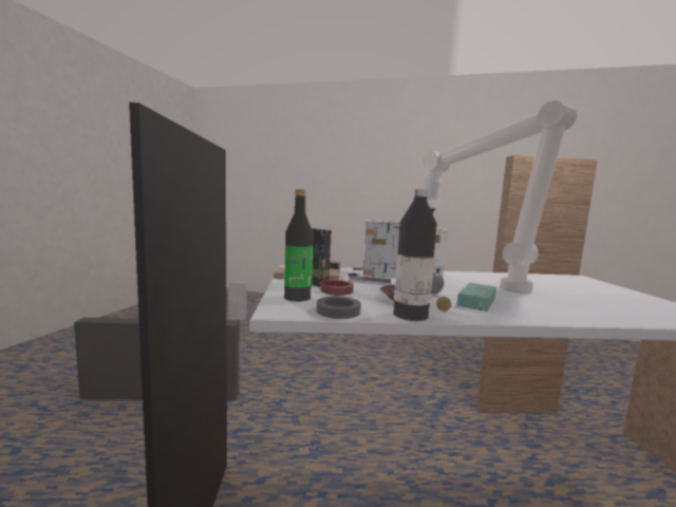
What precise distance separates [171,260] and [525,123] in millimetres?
1138

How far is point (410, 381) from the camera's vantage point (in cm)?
233.7

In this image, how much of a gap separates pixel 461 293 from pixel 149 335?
79.0 cm

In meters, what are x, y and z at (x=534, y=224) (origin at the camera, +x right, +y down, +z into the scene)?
(0.639, -0.094, 1.104)

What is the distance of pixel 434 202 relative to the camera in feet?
4.759

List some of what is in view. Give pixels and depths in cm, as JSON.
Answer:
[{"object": "bottle", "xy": [298, 252], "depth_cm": 90.0}, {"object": "box", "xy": [476, 297], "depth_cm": 92.1}]

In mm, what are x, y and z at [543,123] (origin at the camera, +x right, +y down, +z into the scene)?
(628, -399, 1040)

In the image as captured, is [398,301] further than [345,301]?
No

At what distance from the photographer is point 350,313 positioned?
31.77 inches

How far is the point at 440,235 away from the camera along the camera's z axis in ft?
3.678

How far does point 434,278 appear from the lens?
103.2cm

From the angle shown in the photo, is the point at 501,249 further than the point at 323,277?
Yes

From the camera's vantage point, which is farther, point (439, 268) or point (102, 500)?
point (102, 500)

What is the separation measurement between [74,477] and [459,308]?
1.724m

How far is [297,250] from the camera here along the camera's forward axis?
899 millimetres

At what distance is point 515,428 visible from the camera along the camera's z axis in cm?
189.5

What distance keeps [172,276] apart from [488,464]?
5.447 feet

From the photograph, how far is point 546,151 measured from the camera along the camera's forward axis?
105.0 cm
